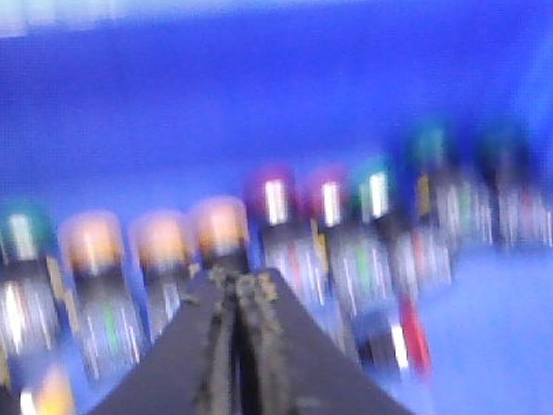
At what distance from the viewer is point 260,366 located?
86 millimetres

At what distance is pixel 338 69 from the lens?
1.284ft

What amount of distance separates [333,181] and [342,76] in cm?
9.6

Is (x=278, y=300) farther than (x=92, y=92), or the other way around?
(x=92, y=92)

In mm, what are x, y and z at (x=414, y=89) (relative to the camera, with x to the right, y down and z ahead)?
(85, -73, 420)

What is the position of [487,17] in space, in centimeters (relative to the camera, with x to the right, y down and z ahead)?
(11.9, -10.7, 38.2)

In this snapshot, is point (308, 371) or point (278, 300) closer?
point (308, 371)

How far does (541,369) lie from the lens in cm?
41.0

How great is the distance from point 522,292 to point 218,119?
0.715ft

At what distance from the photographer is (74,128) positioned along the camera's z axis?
1.263ft

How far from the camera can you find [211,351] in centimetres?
8.7

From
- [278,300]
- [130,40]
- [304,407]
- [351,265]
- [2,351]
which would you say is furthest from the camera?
[351,265]

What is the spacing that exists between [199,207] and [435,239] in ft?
0.504

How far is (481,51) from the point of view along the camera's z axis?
40.4cm

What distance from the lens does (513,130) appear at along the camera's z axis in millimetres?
466

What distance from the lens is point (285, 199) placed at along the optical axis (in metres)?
0.429

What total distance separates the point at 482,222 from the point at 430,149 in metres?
0.059

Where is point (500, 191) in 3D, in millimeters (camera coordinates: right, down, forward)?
(142, -11, 441)

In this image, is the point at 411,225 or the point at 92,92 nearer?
the point at 92,92

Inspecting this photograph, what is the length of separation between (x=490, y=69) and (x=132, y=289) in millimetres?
259

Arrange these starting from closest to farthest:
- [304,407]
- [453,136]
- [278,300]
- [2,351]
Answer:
1. [304,407]
2. [278,300]
3. [2,351]
4. [453,136]

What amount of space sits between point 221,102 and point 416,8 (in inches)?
4.78

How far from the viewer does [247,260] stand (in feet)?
1.362
